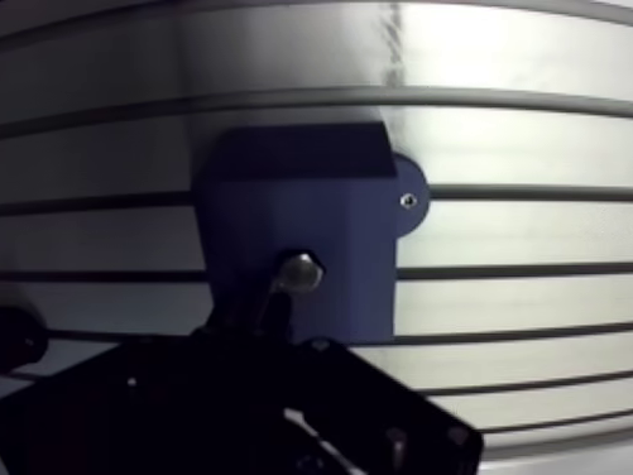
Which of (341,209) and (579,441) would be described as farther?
(579,441)

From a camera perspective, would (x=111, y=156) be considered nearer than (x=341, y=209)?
No

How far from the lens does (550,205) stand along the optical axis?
241 millimetres

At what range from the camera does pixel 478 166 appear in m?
0.232

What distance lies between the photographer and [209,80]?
21.9 cm

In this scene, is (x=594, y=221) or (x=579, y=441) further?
(x=579, y=441)

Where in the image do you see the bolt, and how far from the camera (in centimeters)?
(300, 270), 18.1 centimeters

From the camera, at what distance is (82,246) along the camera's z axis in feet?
0.887

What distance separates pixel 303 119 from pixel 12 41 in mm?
172

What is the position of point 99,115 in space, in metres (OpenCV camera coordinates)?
(-0.117, -0.065, 0.235)

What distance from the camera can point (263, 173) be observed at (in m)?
0.175

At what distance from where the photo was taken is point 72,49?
0.212m

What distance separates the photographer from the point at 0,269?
284 mm

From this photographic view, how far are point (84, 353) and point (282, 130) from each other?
0.225 m

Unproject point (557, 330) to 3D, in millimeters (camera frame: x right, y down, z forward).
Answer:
(159, 61, 287)

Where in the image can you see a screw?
(408, 200)

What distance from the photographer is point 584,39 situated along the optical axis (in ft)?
0.639

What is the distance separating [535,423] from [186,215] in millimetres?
300

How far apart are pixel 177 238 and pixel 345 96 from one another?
0.394 ft
